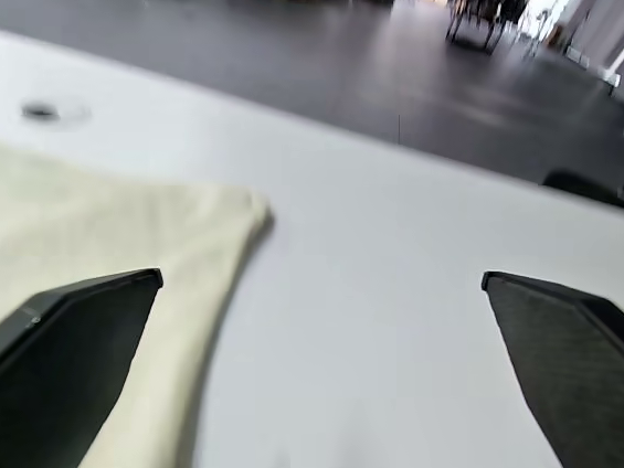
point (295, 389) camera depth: 178 millimeters
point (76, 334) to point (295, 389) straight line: 135 millimeters
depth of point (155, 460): 140 millimeters
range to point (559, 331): 65 millimeters
